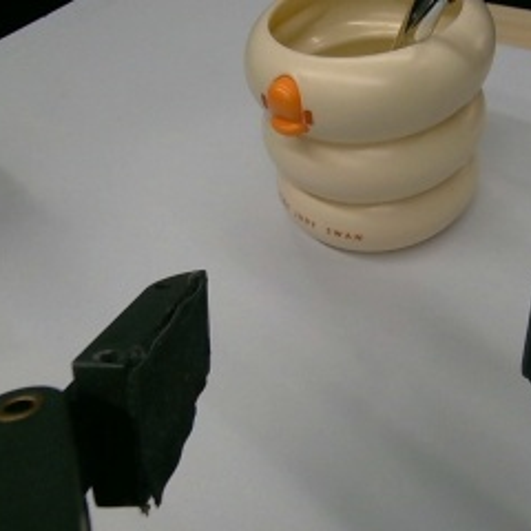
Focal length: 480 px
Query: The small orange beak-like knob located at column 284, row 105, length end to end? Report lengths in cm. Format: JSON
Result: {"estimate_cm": 2.1}
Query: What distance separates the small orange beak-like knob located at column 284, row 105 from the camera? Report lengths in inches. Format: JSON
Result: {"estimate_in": 6.9}
